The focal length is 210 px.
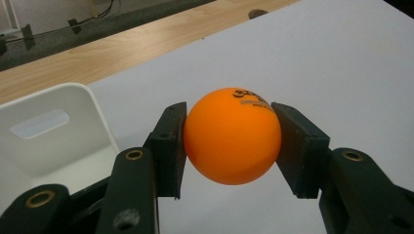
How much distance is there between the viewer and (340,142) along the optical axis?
271mm

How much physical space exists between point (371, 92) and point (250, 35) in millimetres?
207

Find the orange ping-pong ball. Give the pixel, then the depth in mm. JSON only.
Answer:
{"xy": [233, 134], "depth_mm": 80}

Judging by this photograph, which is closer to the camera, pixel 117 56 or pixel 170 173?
pixel 170 173

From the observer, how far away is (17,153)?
18.7 centimetres

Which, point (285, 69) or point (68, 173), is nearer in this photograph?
point (68, 173)

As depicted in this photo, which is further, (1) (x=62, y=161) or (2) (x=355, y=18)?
(2) (x=355, y=18)

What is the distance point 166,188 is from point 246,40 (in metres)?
0.325

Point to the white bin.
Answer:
(53,121)

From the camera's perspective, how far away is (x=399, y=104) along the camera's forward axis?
12.21 inches

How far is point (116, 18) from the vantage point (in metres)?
1.458

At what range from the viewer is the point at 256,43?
352mm

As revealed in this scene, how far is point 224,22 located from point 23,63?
1.390 m

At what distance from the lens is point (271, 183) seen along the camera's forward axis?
23.9 cm

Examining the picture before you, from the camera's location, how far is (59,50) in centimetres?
130.0

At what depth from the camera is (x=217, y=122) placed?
82 mm

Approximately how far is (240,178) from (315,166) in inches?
1.11

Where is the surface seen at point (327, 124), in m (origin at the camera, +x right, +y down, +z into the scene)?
(0.162, 0.010, 0.283)

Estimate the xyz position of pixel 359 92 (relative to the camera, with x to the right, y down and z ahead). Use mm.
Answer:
(228, -36, 315)
